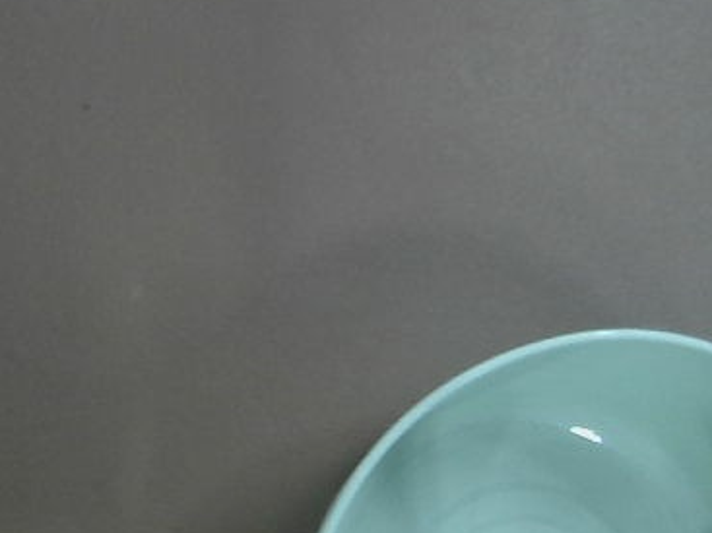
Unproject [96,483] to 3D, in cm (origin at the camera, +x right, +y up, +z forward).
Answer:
(-5.6, -4.7, 18.9)

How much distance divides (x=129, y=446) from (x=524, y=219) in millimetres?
104

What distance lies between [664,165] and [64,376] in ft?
0.490

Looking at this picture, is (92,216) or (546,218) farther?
(546,218)

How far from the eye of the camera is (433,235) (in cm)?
20.9

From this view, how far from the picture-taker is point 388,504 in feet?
0.656

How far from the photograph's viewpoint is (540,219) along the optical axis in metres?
0.216

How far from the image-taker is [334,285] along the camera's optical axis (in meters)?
0.203

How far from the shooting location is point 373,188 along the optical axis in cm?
20.7

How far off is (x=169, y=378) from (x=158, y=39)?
7.5 cm

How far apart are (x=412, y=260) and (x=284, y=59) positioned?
0.054 metres

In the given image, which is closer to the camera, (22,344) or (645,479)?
(22,344)

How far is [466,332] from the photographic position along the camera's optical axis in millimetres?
210

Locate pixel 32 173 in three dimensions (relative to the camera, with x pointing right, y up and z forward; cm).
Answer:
(-6.9, 2.0, 18.9)

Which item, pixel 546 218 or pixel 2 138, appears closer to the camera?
pixel 2 138

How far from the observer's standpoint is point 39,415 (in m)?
0.187

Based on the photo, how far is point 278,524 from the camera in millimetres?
198

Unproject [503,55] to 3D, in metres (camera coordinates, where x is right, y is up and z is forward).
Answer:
(0.035, 0.050, 0.218)

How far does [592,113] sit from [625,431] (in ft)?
0.247

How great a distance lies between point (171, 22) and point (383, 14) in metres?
0.049

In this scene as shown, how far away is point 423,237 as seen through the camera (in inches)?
8.22
